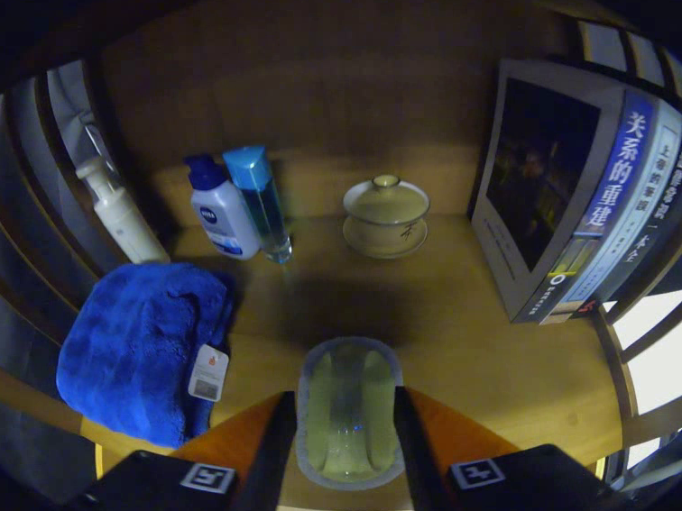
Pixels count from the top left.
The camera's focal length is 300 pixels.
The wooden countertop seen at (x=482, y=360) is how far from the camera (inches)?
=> 9in
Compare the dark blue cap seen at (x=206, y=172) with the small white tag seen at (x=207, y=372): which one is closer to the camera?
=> The small white tag
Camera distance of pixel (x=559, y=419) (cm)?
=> 16cm
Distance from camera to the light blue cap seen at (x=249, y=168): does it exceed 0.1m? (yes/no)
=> Yes
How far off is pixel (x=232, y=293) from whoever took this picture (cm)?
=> 27cm
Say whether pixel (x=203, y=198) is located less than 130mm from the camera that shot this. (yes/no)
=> No
